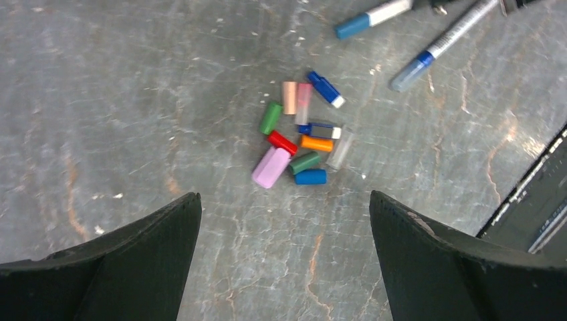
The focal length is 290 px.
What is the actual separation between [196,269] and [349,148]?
217mm

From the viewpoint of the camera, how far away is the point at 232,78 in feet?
0.892

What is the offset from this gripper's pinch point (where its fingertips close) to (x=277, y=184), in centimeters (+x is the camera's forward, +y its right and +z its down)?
(15.4, -0.9, 0.5)

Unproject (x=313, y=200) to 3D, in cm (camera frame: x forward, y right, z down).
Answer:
(31.2, 2.7, 4.3)

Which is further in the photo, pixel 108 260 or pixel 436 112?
pixel 436 112

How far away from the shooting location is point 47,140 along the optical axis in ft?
0.909

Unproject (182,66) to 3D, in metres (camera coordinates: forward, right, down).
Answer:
(0.266, -0.098, -0.088)

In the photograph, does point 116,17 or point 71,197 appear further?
point 71,197

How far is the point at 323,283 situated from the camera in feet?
1.123

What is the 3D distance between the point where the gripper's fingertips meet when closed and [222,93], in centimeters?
16.2

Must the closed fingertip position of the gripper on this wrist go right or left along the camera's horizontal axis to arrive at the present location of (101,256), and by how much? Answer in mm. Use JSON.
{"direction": "left", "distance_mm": 45}

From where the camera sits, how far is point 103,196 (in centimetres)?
29.6

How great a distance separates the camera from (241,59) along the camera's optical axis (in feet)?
0.878

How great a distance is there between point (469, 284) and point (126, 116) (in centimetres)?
29.6

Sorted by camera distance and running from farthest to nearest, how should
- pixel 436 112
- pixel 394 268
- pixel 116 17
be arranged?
1. pixel 436 112
2. pixel 116 17
3. pixel 394 268

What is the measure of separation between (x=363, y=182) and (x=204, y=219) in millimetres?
175

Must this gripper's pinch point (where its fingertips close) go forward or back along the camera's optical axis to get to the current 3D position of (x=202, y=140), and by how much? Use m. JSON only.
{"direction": "forward", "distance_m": 0.137}

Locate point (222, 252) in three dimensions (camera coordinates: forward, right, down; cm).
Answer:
(32.2, -7.3, 10.2)

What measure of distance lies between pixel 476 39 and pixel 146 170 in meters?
0.348

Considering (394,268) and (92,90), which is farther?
(92,90)

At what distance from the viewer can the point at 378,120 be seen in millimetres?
291

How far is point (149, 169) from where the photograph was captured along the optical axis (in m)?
0.291

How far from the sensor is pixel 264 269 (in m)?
0.332

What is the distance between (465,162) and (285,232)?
0.208 m

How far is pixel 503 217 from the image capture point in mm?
331

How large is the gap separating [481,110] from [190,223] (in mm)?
303

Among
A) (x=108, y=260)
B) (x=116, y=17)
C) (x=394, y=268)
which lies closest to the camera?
(x=108, y=260)
